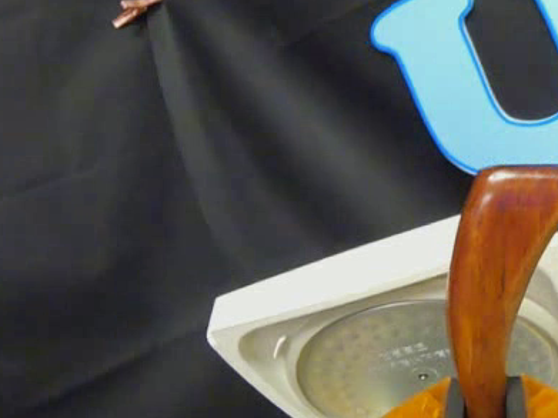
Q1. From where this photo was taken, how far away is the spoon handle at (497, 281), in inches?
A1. Approx. 3.8 in

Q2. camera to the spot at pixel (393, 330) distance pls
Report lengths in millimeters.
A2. Approx. 246 mm

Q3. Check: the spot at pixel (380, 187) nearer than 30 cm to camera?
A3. Nope

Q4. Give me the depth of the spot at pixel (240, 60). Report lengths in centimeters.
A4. Approx. 70.0 cm

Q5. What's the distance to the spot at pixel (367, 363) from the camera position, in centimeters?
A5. Approx. 26.8 cm

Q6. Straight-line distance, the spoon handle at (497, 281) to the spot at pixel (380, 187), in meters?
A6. Approx. 0.559 m

